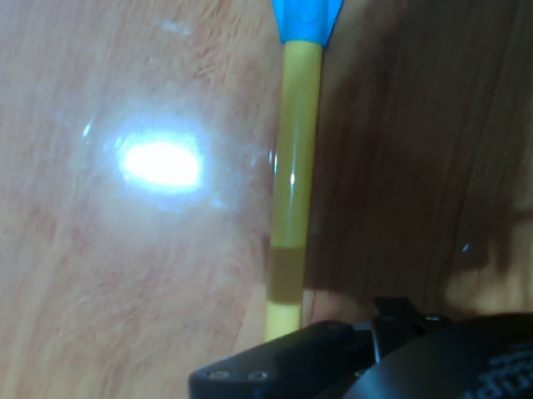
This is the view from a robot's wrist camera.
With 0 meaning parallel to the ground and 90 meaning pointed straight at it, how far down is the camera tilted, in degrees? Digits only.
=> 82
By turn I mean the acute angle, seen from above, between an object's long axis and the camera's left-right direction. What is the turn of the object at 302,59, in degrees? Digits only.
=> 86
